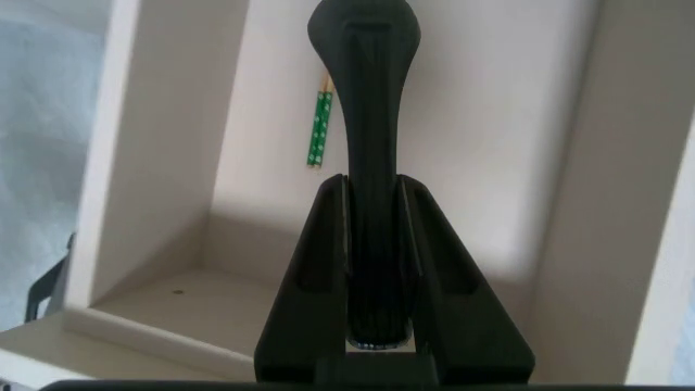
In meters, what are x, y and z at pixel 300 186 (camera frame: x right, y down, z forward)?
(-0.046, -0.009, 0.371)

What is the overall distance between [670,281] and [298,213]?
0.955 ft

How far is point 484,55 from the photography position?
0.346 meters

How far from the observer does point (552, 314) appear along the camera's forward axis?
0.288 meters

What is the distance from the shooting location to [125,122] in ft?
0.781

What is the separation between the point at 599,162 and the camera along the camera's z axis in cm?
26.5

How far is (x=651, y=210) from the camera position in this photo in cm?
19.7

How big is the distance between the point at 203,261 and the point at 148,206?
4.83 inches

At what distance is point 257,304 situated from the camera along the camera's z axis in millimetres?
314

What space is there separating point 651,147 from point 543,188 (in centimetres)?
12.3

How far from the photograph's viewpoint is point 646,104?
0.224 m

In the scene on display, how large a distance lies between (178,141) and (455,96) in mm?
263

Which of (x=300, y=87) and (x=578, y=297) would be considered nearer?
(x=578, y=297)

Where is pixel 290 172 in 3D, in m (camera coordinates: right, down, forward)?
(-0.057, -0.024, 0.372)

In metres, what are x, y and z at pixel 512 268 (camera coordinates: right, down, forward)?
(0.163, 0.071, 0.341)

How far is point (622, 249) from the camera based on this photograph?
215mm

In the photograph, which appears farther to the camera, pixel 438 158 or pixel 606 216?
pixel 438 158

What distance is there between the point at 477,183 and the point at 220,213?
0.269 meters

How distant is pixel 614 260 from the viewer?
0.221 meters

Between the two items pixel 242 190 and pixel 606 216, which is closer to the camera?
pixel 606 216

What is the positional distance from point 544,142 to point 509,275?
0.430ft
